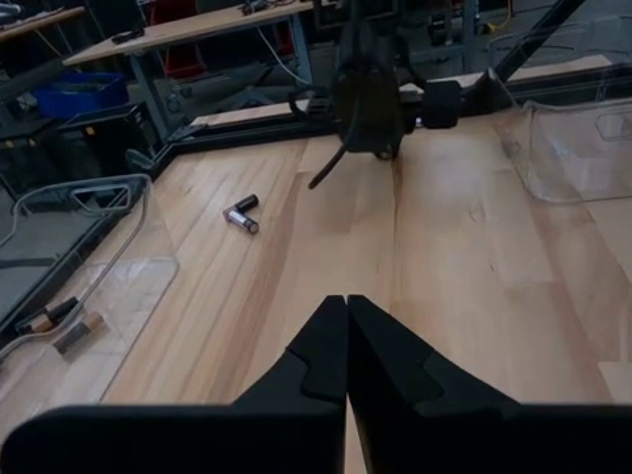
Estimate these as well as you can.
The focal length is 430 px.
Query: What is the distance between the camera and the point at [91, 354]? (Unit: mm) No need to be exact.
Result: 393 mm.
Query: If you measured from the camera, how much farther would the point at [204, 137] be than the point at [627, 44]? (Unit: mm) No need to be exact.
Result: 193 mm.
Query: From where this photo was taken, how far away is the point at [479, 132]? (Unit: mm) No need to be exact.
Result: 599 mm.
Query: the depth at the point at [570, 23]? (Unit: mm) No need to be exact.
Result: 557 mm.
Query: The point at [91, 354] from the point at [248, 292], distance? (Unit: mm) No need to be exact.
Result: 158 mm.
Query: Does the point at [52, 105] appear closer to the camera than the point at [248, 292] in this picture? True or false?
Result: False.
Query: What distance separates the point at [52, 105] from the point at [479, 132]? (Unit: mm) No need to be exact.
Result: 3478 mm.
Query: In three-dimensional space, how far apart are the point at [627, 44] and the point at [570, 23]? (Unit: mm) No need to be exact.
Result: 81 mm.
